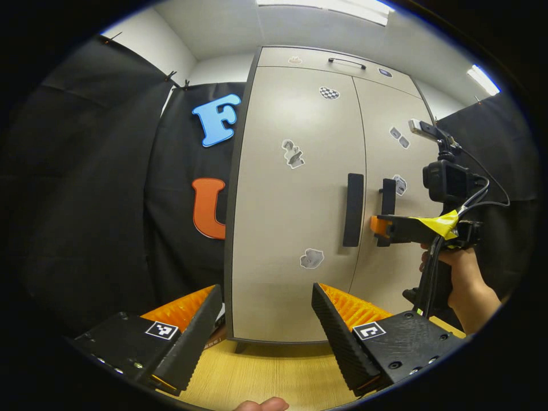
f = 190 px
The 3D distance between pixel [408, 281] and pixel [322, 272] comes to 0.240 m.
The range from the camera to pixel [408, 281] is 0.318 m.
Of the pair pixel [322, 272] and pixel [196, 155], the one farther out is pixel [196, 155].
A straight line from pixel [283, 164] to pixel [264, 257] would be 0.201 m long.
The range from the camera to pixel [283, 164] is 0.331 m.
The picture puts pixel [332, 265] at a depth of 0.326 m.
